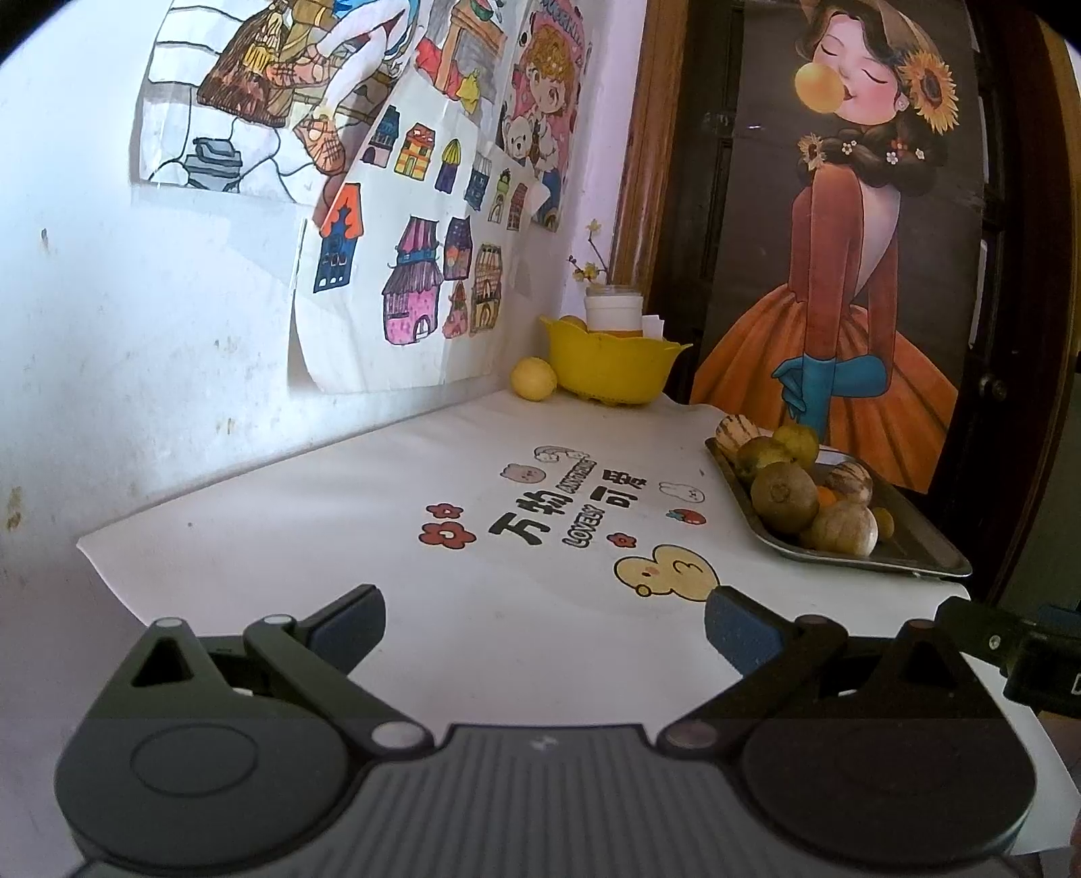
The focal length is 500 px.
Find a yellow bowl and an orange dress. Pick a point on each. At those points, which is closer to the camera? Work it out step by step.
Yellow bowl: at (609, 370), depth ≈ 64.5 cm
Orange dress: at (895, 431), depth ≈ 87.9 cm
Comparison: 64.5 < 87.9
Closer to the camera: yellow bowl
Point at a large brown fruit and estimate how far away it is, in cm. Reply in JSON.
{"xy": [782, 492], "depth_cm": 32.8}
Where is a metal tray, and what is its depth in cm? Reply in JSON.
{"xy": [917, 547], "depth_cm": 34.6}
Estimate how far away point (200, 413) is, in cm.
24.1
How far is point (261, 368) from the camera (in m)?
0.279
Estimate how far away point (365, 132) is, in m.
0.284
